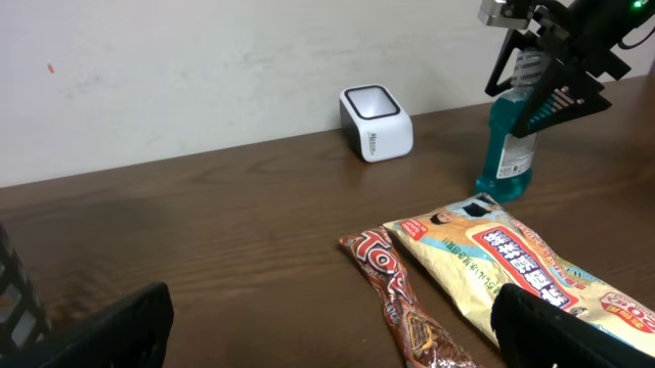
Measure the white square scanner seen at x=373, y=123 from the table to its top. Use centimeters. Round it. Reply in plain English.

Its top is 9 cm up.

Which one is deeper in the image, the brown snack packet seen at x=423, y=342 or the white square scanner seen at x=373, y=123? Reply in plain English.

That would be the white square scanner.

